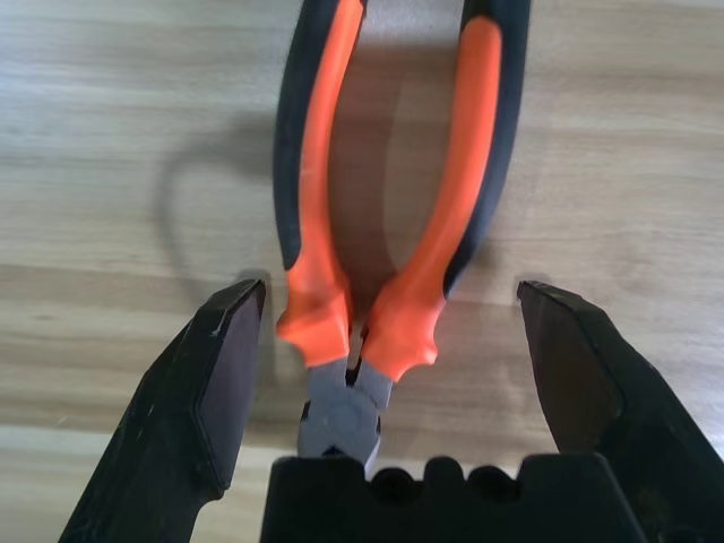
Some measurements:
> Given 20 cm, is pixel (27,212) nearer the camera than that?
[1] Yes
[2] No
1
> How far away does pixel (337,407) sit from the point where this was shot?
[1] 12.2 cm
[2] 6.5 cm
1
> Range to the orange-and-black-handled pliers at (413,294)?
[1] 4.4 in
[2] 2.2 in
1
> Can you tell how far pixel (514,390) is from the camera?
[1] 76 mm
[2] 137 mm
2
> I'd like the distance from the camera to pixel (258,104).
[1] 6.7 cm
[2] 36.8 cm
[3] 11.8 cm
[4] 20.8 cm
3
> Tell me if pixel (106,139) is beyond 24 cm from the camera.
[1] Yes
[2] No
2
